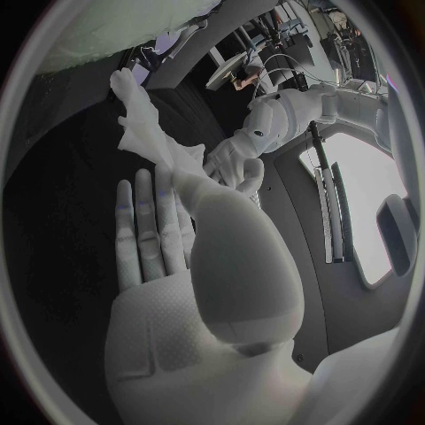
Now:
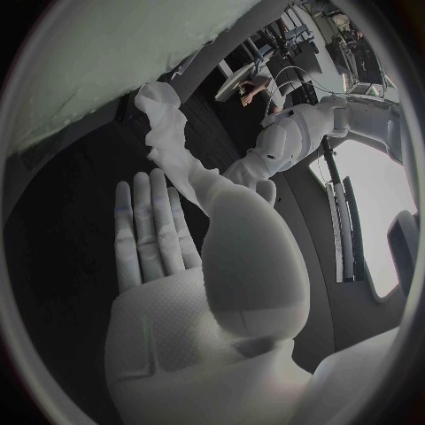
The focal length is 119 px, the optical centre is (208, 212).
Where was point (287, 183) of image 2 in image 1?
[276, 171]
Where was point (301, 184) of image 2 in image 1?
[291, 173]
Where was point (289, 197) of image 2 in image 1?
[278, 186]
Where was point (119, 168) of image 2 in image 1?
[108, 154]
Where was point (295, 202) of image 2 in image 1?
[284, 190]
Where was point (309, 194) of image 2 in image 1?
[298, 182]
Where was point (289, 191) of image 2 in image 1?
[278, 180]
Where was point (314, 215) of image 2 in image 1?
[303, 203]
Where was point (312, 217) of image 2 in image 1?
[302, 205]
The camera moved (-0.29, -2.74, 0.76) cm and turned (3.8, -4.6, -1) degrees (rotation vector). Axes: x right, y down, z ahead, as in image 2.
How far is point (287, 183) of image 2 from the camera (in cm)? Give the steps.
Same point in image 1: (276, 171)
Lens distortion: too large to triangulate
Estimated depth ≈ 198.1 cm
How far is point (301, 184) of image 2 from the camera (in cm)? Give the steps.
Same point in image 1: (291, 173)
Lens distortion: too large to triangulate
Estimated depth ≈ 168.1 cm
